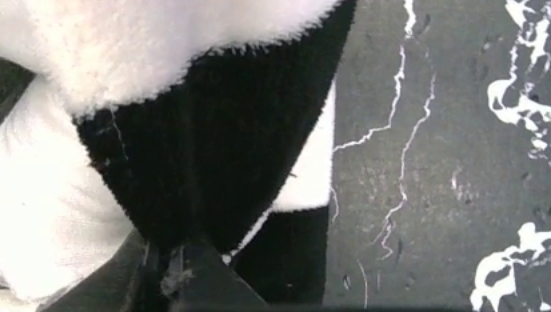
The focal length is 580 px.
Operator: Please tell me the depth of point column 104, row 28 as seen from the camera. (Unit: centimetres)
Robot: about 8.9 centimetres
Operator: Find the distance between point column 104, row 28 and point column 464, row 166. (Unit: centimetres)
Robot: about 17.0 centimetres
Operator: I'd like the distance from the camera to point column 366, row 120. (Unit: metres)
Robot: about 0.223 metres
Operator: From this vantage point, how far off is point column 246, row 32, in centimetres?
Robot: about 9.9 centimetres
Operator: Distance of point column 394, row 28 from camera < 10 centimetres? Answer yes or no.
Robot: no
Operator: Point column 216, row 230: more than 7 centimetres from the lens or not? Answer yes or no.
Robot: yes
